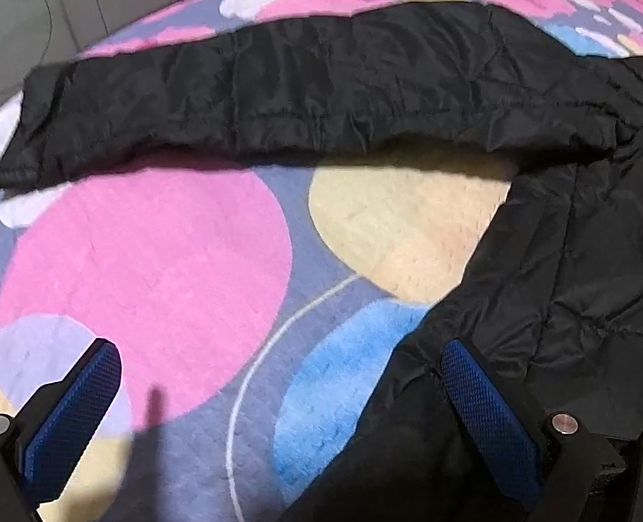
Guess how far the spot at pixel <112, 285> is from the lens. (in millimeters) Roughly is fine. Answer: 144mm
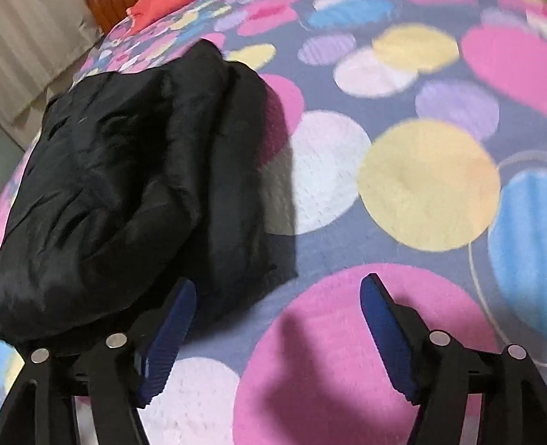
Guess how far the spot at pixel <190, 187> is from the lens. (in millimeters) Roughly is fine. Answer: 152mm
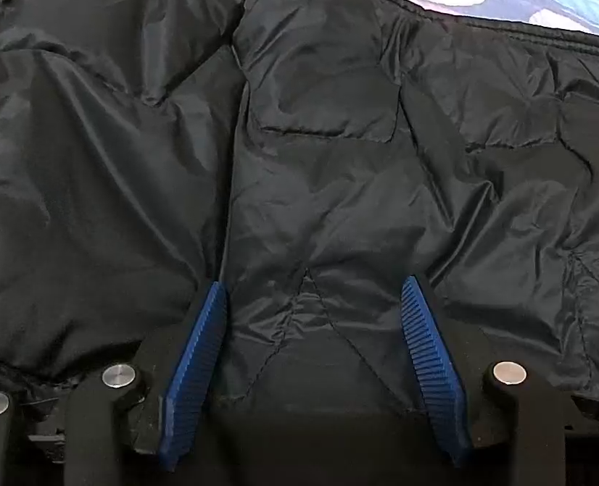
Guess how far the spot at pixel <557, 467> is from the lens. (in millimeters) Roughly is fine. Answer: 53mm
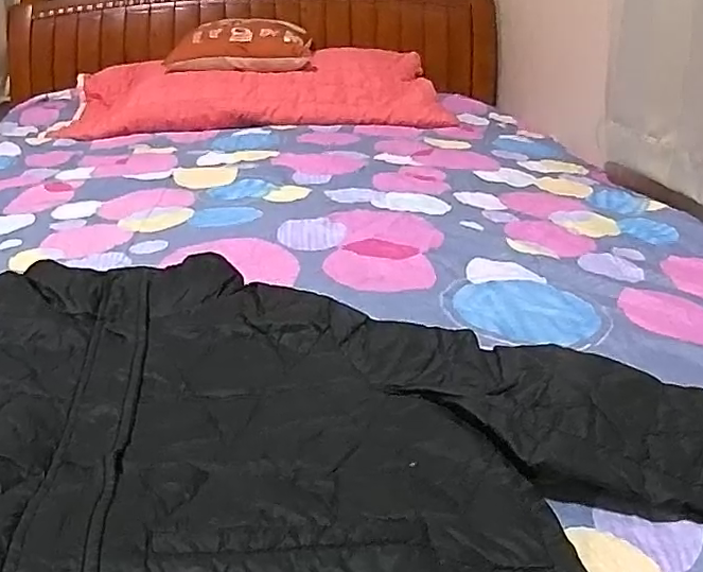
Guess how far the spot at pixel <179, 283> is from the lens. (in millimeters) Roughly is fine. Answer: 540mm
